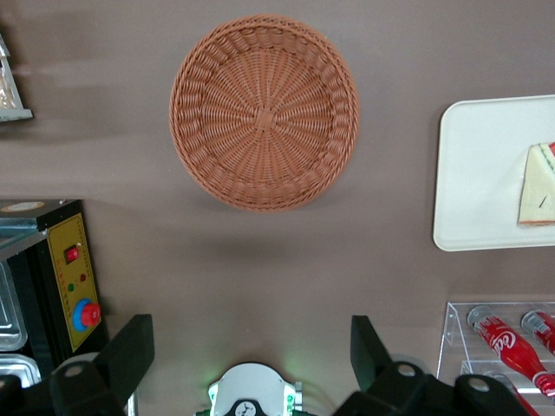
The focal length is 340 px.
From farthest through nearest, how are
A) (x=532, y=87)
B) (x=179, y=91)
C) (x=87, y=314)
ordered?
(x=87, y=314) > (x=532, y=87) > (x=179, y=91)

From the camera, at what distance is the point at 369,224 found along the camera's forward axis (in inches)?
24.33

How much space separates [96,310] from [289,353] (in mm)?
390

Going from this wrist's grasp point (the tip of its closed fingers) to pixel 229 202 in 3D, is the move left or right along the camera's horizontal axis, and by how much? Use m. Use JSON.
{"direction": "left", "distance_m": 0.071}

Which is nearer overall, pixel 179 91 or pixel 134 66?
pixel 179 91

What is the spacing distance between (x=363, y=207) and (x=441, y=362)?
38.7 cm

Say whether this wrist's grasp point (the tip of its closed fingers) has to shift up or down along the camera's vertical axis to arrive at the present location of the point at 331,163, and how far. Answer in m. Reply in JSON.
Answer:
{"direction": "up", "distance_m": 0.132}

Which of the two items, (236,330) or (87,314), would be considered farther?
(236,330)

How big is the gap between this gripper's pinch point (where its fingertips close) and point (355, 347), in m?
0.05

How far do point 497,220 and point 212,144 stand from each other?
0.53 metres

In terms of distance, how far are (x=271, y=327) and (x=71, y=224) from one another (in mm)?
420

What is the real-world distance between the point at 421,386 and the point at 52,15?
69.2 cm

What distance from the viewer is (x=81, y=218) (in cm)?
61.1

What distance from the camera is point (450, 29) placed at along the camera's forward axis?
52.2cm

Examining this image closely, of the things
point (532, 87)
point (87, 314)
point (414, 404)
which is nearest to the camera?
point (414, 404)

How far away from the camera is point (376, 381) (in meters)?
0.10

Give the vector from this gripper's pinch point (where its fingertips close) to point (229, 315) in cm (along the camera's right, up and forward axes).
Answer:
(-9.0, -15.7, 51.9)

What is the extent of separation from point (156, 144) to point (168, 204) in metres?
0.11

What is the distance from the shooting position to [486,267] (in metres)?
0.64

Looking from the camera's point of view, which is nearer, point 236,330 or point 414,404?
point 414,404

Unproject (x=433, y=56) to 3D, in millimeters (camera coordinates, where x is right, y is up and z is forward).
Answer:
(245, 249, 533)

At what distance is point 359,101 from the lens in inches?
21.88

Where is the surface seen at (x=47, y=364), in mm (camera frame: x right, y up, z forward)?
(-383, -250, 550)

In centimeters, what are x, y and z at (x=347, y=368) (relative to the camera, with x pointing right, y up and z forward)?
(14.4, -33.3, 71.3)

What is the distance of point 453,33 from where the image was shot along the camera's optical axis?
1.716ft

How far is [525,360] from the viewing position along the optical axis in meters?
0.57

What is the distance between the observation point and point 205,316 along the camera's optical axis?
2.245 ft
